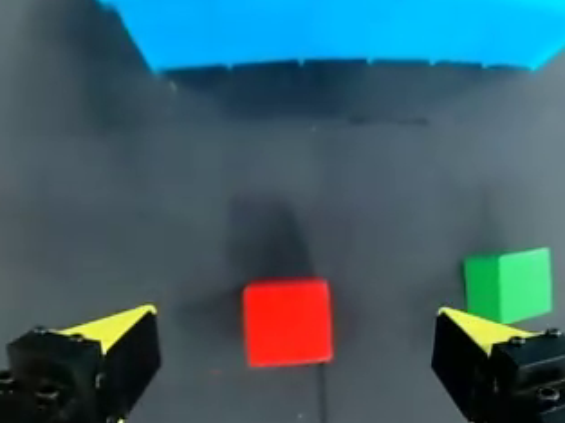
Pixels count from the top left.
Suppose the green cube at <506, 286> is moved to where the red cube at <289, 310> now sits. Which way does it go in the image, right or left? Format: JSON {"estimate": "left"}
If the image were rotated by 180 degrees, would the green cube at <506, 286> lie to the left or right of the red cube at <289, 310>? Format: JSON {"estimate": "left"}
